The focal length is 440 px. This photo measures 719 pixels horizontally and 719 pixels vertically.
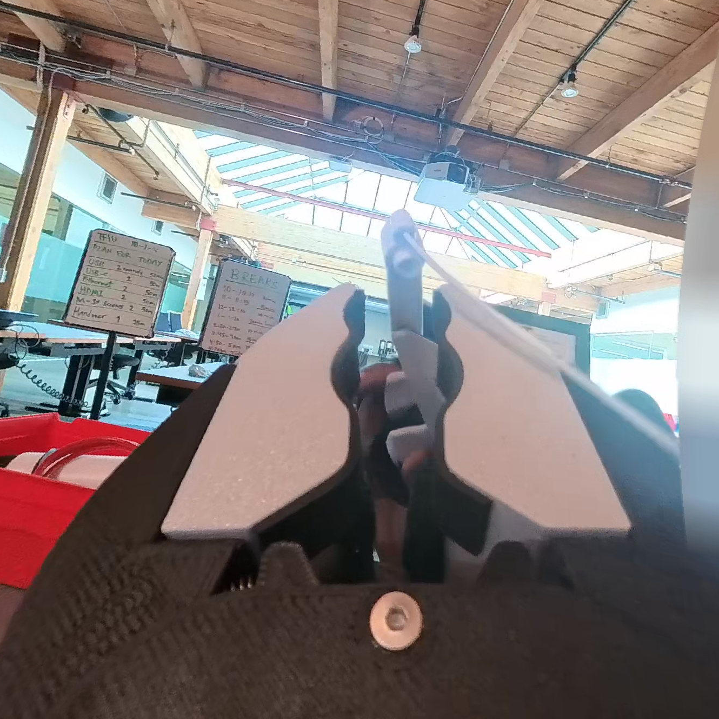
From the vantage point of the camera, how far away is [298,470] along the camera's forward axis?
0.074 metres

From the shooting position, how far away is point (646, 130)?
3.518 metres

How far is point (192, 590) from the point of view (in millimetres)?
61

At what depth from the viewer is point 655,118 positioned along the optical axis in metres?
3.347

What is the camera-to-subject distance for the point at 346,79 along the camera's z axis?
3.844 m

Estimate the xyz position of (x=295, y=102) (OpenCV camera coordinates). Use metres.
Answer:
(-0.617, -2.599, 4.217)

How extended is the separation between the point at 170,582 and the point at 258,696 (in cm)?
2.1

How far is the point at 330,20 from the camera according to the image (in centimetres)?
281.1

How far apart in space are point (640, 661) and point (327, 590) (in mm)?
35

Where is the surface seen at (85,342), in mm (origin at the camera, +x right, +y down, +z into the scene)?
(-1973, -159, 3410)

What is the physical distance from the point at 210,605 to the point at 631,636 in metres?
0.048

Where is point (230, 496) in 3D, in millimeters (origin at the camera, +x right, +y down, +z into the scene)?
(-19, 20, 72)

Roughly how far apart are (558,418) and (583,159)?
14.320 feet

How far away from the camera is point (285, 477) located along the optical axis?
73mm

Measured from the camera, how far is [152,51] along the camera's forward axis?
4.084 m

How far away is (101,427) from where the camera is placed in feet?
2.149
